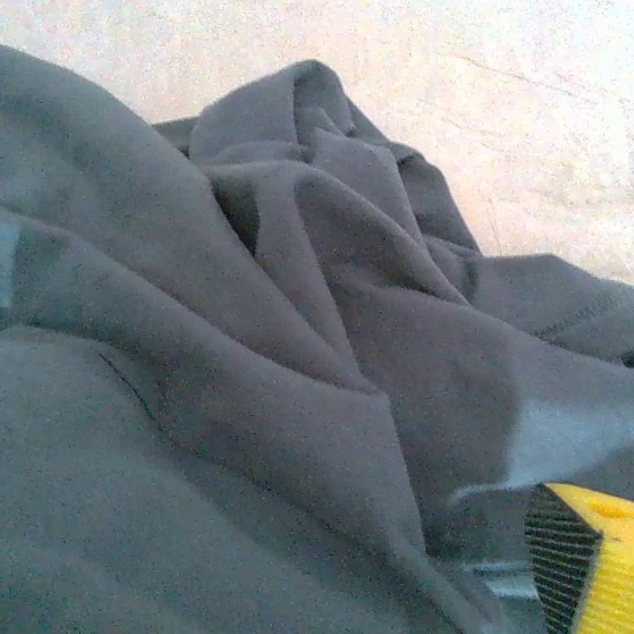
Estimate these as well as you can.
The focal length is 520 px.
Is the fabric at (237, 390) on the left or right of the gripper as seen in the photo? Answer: left
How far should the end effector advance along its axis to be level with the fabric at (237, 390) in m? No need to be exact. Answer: 0.04m
